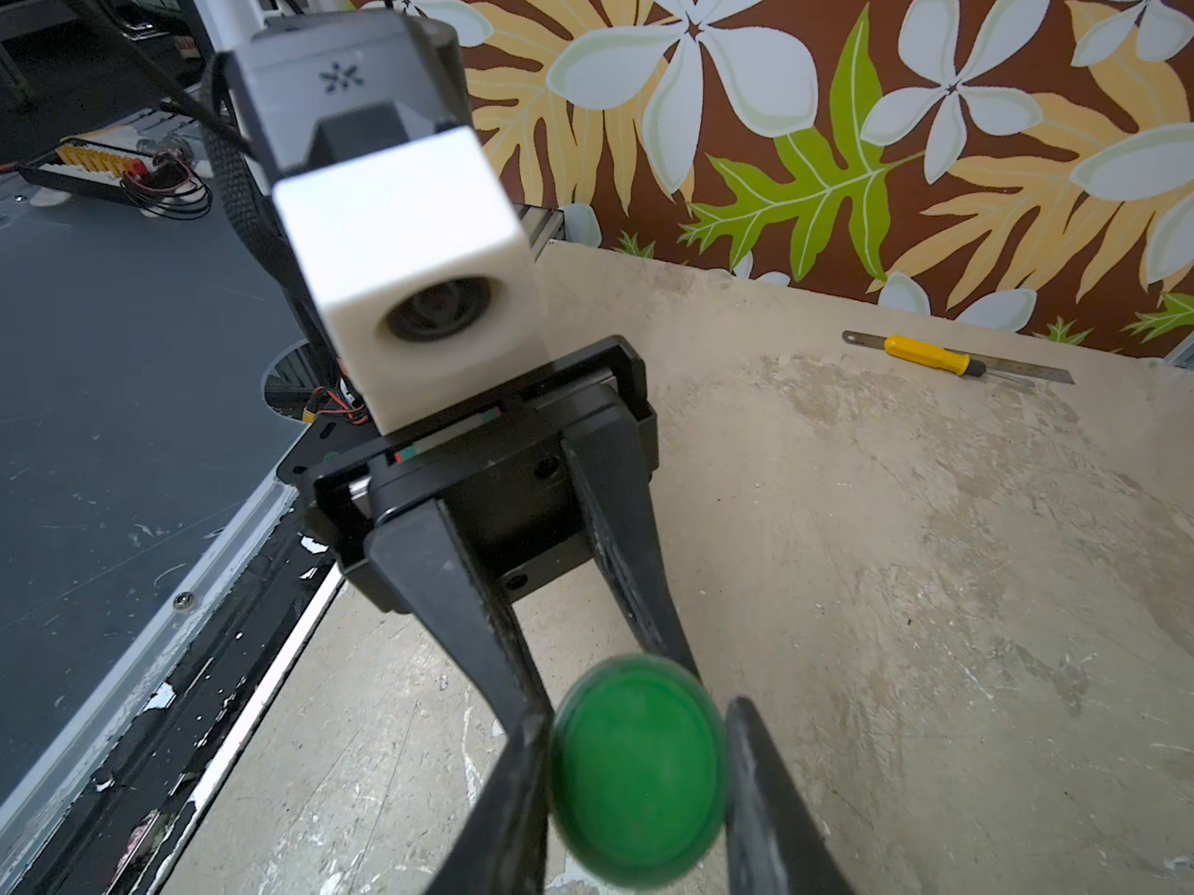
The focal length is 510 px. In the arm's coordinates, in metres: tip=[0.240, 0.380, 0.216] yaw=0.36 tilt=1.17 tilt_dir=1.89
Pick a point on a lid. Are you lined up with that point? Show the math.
Lid: pixel (640, 769)
Going straight down, the gripper lands at: (632, 731)
Error right in the image: about 0.001 m
Error up in the image: about -0.007 m
Image right, in the arm's axes = (cos(yaw), sin(yaw)) = (cos(0.36), sin(0.36)) = (0.936, 0.352)
Image up, in the arm's axes = (-sin(yaw), cos(yaw)) = (-0.352, 0.936)
Move = error right * image right + error up * image up = 0.001 * (0.936, 0.352) + (-0.007) * (-0.352, 0.936) = (0.003, -0.006) m
New position = tip + move = (0.240, 0.380) + (0.003, -0.006) = (0.243, 0.374) m
Length of the move = sqrt(0.003^2 + (-0.006)^2) = 0.007 m
Lined up (within 0.02 m)? 0.007 < 0.02, so yes
